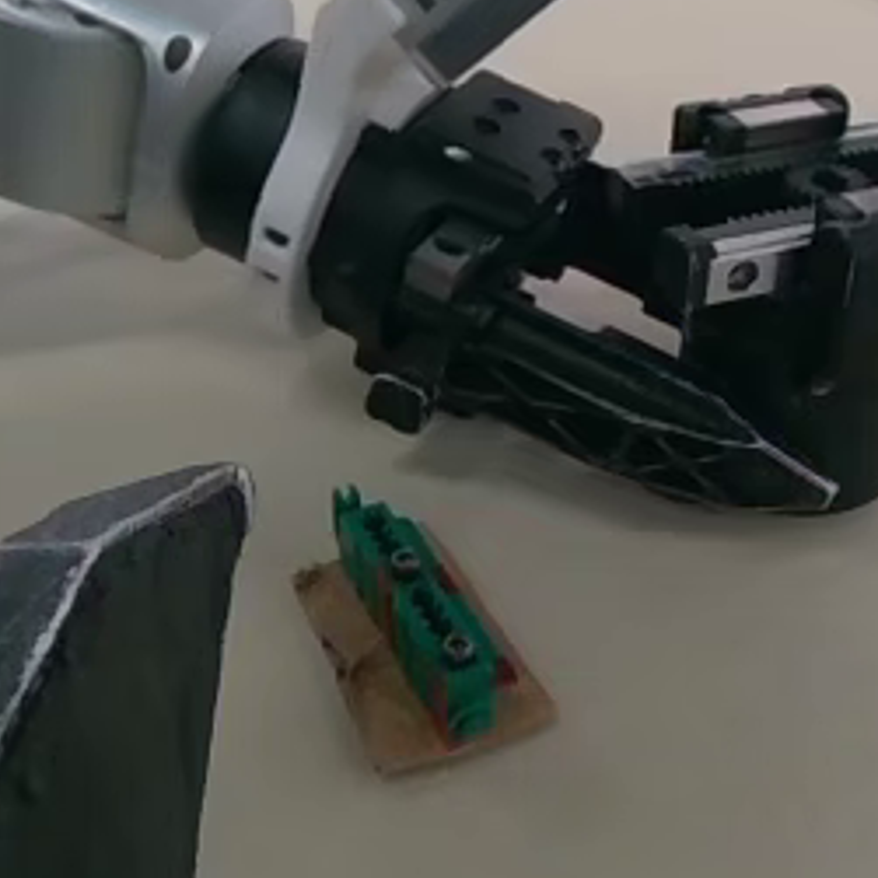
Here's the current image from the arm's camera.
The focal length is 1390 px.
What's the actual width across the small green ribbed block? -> around 1.4 cm
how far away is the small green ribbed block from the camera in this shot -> around 22.4 cm
